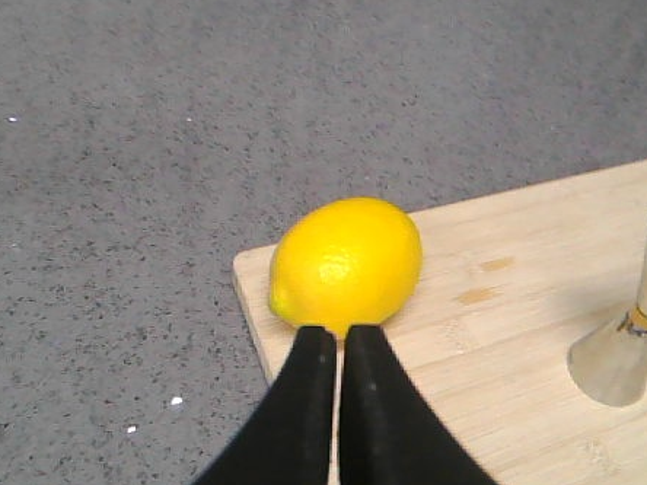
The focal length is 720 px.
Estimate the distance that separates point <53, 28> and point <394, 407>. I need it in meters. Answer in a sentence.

It comes to 0.556m.

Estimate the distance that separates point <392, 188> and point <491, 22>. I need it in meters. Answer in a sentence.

It comes to 0.249m.

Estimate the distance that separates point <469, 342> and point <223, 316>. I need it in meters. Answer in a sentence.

It comes to 0.135m.

